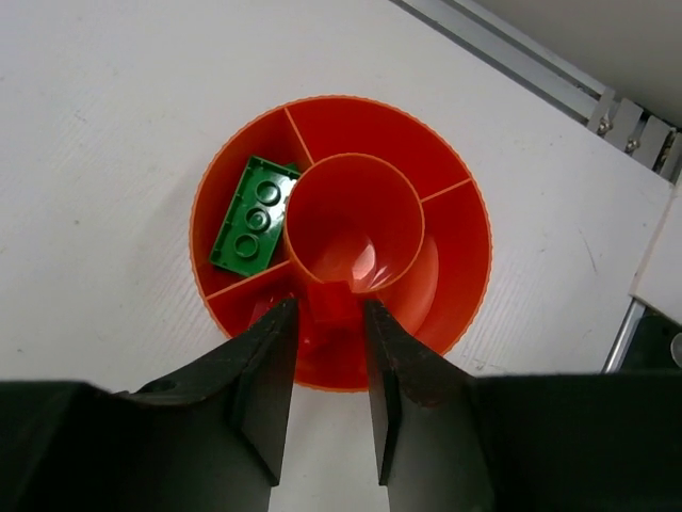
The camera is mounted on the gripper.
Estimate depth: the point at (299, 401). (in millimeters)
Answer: 276 millimeters
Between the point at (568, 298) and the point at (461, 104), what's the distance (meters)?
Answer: 0.173 meters
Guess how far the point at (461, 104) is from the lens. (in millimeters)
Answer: 333 millimeters
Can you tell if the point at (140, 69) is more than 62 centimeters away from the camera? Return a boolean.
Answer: false
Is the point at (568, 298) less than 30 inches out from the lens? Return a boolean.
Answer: true
